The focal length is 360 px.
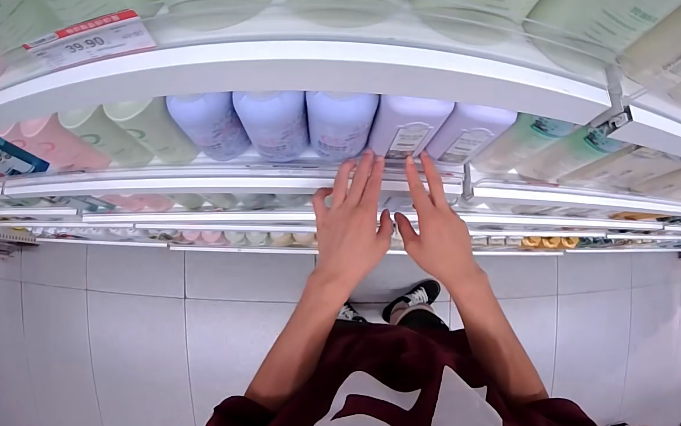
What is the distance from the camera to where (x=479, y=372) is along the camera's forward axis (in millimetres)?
393

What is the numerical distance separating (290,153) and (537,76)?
13.15 inches

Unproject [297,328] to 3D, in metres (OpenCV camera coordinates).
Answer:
(-0.053, 0.137, 0.414)

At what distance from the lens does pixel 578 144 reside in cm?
36.5

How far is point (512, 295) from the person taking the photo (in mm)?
1623

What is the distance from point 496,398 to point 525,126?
313 mm

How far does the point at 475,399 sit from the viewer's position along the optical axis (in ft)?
0.915

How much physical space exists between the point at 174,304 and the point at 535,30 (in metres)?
1.626

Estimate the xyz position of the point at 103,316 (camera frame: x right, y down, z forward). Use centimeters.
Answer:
(-115.5, 46.5, 139.7)

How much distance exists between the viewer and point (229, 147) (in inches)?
17.89

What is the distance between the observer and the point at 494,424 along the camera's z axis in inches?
9.44

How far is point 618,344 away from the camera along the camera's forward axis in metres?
1.472

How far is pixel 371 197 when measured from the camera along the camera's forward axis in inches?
17.47

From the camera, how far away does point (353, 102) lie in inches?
13.70

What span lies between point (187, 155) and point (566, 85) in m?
0.494

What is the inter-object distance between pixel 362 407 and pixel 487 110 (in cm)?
32.4

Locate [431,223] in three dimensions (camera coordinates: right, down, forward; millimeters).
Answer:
(112, 12, 437)
